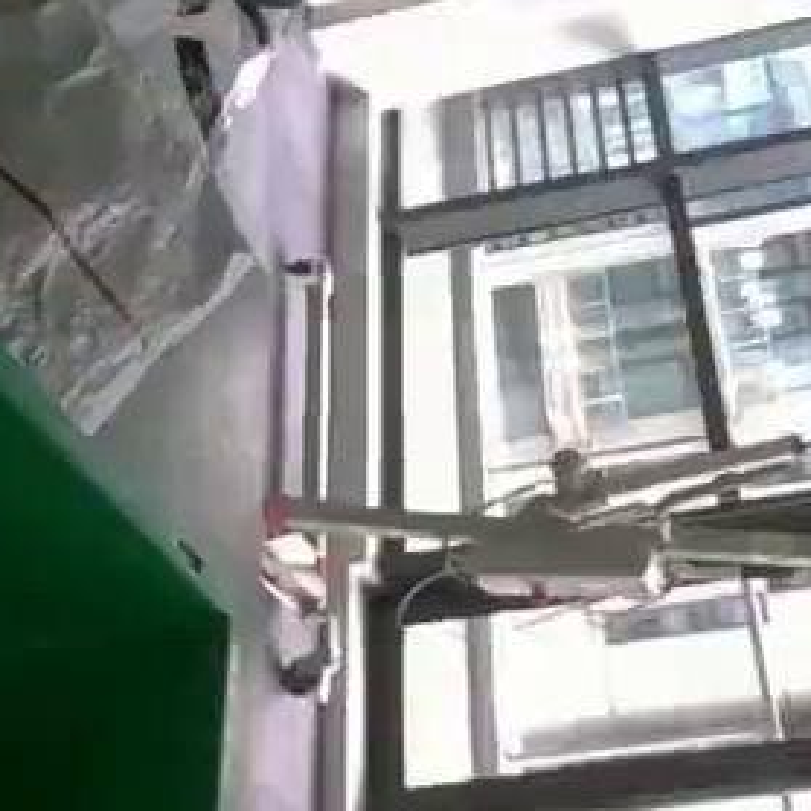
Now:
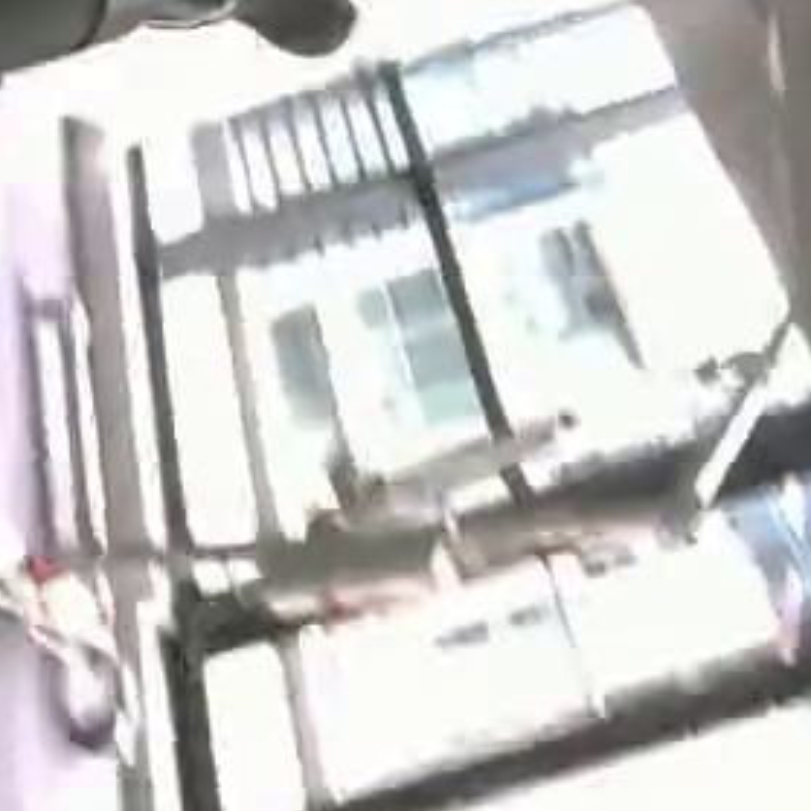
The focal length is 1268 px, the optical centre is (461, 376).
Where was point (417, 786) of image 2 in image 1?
[584, 776]
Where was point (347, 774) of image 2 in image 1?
[520, 754]
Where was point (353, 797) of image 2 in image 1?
[520, 776]
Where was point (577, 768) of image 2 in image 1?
[747, 788]
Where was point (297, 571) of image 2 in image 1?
[506, 551]
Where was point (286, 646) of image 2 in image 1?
[481, 622]
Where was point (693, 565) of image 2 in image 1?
out of view
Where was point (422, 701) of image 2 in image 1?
[603, 693]
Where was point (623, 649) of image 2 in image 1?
out of view
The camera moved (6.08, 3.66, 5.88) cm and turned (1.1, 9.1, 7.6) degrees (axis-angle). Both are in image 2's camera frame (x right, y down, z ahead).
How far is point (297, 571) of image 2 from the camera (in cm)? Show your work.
Same point in image 1: (506, 551)
Lens distortion: small
With the camera's turn undone = (506, 551) rotated by (-1.1, -9.1, -7.6) degrees = (329, 583)
Shift in x = 329 - 297 = 32 px
Pixels from centre = 329 - 461 = -132 px
Depth = (focal length * move right - pixels from centre * move ahead) / shift = (1268 * 6.08 - (-132) * 5.88) / 32 = (7709.44 - (-776.16)) / 32 = 8485.6 / 32 = 265.2 cm
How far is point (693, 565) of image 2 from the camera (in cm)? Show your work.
Same point in image 1: out of view, so can't triangulate
Depth by eye ≈ 354.8 cm
